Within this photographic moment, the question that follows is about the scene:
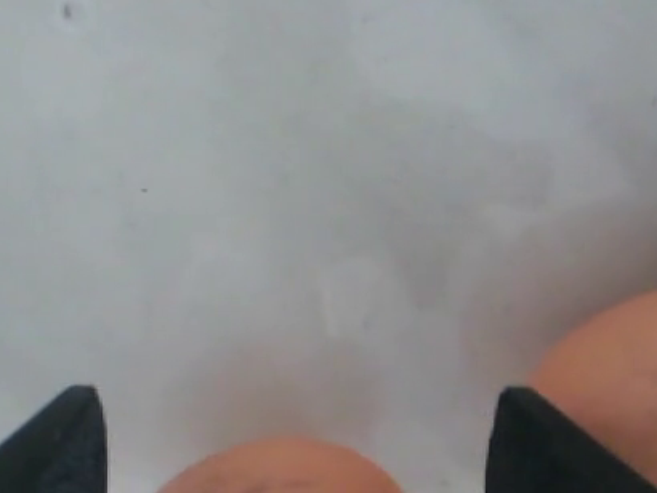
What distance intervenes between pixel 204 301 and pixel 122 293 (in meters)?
0.02

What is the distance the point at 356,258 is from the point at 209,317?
32 millimetres

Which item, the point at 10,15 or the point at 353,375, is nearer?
the point at 10,15

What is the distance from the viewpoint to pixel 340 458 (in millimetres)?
139

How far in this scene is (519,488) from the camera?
0.349 feet

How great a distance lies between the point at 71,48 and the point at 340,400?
0.09 meters

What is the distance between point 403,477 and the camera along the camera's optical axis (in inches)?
6.72

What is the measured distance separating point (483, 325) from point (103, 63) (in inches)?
3.48

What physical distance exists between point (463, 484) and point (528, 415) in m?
0.07

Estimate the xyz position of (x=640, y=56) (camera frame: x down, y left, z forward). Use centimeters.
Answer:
(-3.4, -5.5, 14.3)

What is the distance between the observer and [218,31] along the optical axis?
0.456 feet

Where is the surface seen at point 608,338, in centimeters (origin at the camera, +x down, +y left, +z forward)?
(1.6, -4.7, 13.6)

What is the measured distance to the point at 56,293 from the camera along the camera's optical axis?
155mm

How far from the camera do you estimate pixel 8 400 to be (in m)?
0.16

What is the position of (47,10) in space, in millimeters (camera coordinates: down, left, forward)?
(-41, 49, 137)

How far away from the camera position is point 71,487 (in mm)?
102

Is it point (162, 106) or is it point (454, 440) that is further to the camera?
point (454, 440)

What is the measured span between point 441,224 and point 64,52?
3.00 inches

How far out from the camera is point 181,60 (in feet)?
0.46

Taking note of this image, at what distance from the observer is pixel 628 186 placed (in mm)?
150
